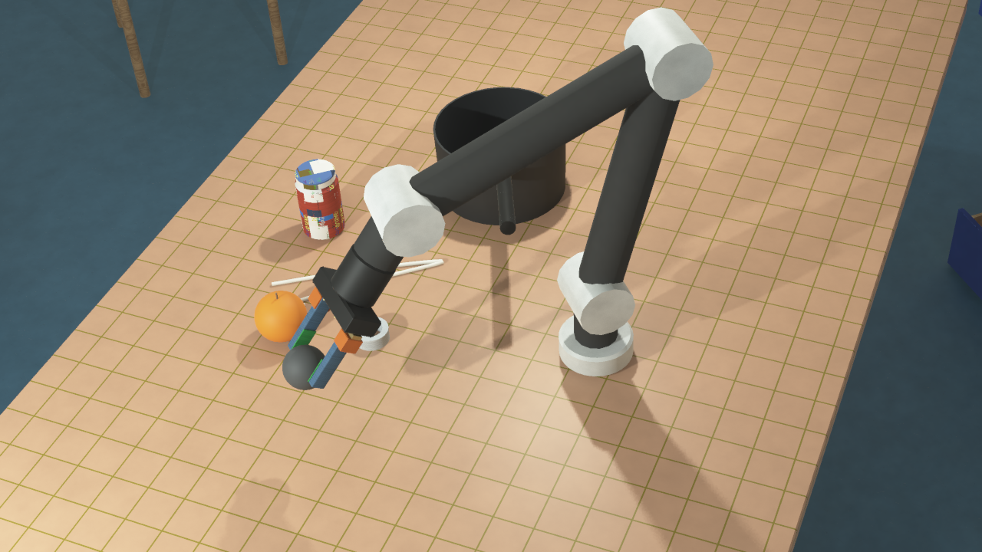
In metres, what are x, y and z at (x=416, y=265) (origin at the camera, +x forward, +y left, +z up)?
(2.152, 0.109, 0.015)

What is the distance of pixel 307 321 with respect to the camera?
72.25 inches

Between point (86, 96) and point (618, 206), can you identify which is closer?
point (618, 206)

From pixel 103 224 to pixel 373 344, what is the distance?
5.670ft

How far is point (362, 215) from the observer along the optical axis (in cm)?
224.4

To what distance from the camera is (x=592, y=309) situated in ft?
6.182

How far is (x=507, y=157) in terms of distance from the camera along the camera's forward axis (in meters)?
1.709

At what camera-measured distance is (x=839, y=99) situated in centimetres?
240.6

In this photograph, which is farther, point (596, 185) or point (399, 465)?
point (596, 185)

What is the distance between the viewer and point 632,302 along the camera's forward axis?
74.84 inches

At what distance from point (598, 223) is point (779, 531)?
0.436 m

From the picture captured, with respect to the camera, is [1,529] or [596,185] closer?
[1,529]

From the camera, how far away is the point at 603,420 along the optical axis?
1906 millimetres

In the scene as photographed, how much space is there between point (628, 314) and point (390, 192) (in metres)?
0.383

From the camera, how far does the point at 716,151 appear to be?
2319 millimetres

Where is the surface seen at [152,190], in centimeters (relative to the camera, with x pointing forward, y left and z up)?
(363.7, 83.7, 21.1)

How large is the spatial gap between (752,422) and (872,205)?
19.14 inches
